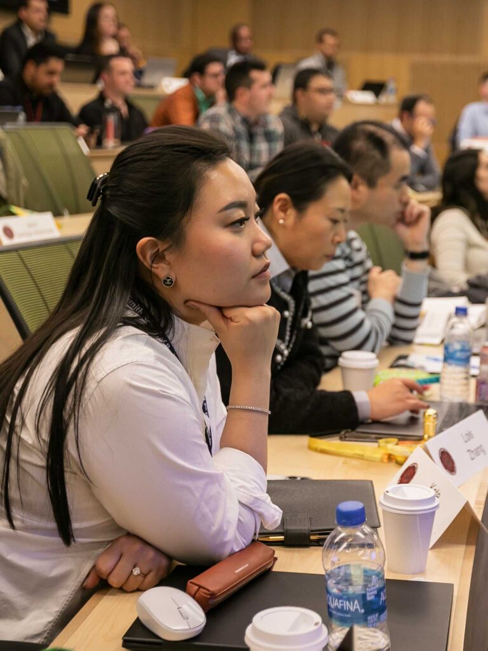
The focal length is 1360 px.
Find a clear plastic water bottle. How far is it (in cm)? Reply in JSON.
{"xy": [457, 358], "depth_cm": 257.9}
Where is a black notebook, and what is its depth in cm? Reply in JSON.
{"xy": [315, 508], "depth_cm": 194.0}
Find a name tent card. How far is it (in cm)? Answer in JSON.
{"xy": [436, 482], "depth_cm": 188.7}
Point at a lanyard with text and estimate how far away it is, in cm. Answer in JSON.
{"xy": [173, 351], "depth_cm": 181.8}
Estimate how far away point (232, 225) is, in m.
1.810
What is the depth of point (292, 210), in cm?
255.5
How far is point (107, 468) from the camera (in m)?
1.683
